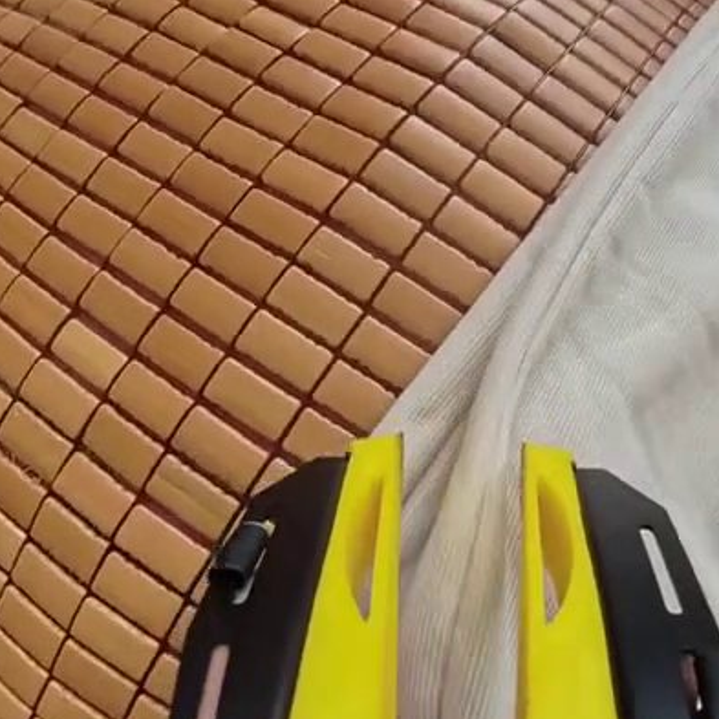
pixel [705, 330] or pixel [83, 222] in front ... Pixel [705, 330].
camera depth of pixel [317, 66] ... 26.2 cm.
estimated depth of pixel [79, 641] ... 19.8 cm.
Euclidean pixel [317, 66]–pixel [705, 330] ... 24.2 cm.
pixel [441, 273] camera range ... 23.6 cm.
